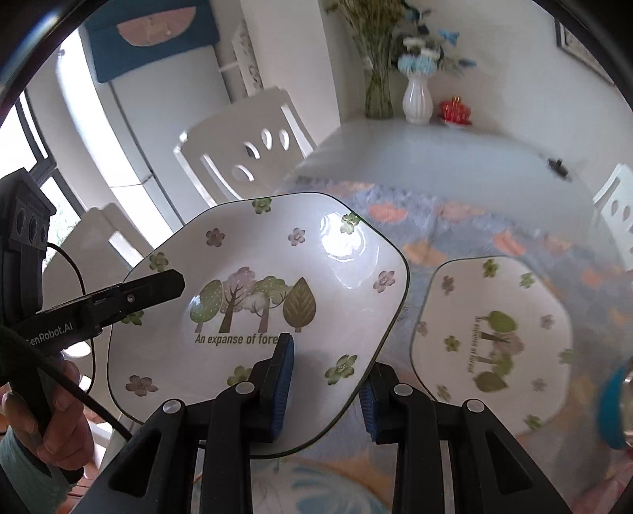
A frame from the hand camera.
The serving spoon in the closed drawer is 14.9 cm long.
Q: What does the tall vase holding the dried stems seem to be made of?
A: Clear or greenish glass.
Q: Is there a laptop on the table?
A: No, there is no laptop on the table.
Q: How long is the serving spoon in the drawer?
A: The serving spoon is 14.9 cm long.
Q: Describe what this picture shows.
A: A black gripper is by a white plate decorated with trees and flowers, above a dining table with another similar plate, a floral cloth and vases, with white chairs around it.
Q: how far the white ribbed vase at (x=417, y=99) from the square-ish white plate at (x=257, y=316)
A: 69.9 cm
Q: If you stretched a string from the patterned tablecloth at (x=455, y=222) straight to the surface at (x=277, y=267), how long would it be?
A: 27.3 cm
